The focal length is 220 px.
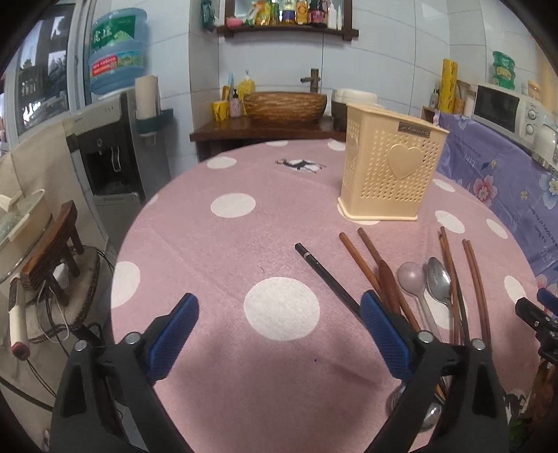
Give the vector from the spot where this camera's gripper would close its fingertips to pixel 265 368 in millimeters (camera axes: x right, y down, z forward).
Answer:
(-10, 68, 10)

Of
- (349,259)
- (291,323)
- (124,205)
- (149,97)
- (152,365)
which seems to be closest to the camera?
(152,365)

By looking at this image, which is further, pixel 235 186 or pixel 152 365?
pixel 235 186

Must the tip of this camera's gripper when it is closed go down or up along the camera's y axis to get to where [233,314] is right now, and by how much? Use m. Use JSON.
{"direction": "down", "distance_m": 0.036}

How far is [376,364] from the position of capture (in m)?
0.14

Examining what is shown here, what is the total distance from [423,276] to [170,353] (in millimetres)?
242

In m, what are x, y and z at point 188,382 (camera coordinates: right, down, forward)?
(-0.071, 0.115, 0.125)

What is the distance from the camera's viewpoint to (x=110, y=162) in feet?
2.05

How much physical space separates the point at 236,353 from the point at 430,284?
0.21 m

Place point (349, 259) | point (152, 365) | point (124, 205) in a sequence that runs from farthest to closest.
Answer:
point (124, 205) → point (349, 259) → point (152, 365)

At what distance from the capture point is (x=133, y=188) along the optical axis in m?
0.70

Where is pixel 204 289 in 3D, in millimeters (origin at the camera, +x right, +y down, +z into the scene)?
(-74, 55, 198)

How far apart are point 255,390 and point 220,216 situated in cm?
22.8

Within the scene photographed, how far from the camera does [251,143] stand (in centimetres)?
83.6

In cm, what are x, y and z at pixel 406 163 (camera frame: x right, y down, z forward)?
(16.4, -9.1, 23.1)

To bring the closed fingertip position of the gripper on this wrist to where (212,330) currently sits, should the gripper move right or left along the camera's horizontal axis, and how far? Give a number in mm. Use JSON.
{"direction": "left", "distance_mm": 57}

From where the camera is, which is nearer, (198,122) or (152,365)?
(152,365)

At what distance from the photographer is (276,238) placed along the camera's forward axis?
10.15 inches

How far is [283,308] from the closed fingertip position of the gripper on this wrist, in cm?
6.2

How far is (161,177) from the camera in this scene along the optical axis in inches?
33.93

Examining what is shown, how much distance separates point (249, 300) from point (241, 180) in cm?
25.5

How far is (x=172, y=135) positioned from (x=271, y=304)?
0.95m

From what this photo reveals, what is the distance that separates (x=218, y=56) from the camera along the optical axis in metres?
0.86

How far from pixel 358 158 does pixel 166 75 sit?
36.06 inches

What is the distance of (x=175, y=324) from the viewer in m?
0.08

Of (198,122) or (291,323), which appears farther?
(198,122)

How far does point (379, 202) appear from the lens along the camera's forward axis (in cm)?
27.5
